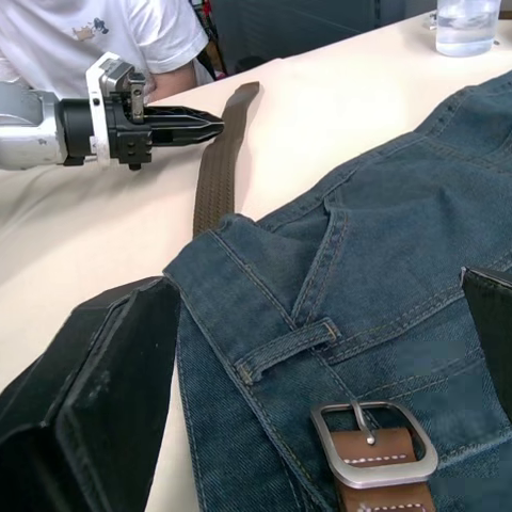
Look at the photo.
> Determine the physical width of the buckle.
~1.6 inches
> How far is the strap @ (214, 196) from me, looking through this camera?
~13.8 inches
